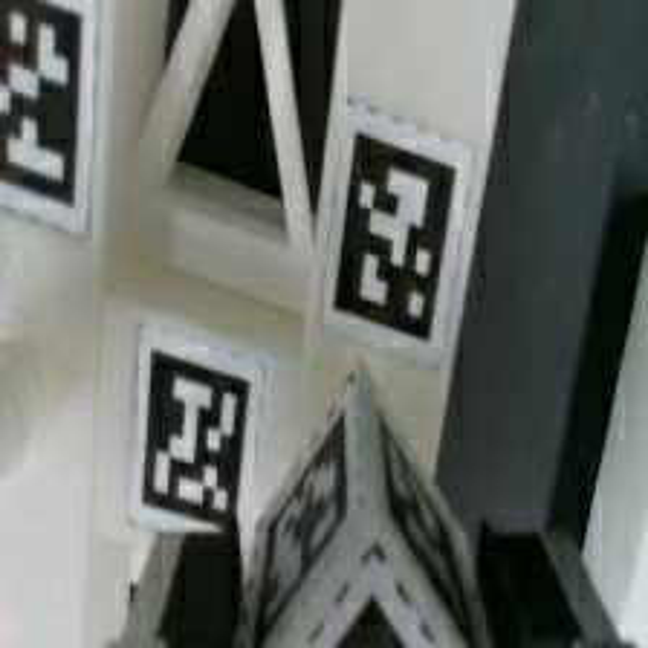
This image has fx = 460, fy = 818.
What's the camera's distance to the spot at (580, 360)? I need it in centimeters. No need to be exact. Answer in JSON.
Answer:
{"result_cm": 20}
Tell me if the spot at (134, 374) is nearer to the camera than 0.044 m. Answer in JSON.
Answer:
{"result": false}
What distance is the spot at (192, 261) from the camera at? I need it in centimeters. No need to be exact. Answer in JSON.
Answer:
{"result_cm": 10}
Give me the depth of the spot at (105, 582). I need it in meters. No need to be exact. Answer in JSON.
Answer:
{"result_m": 0.10}
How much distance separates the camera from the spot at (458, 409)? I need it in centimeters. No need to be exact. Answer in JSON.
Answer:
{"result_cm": 20}
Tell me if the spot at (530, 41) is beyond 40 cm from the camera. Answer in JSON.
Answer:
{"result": false}
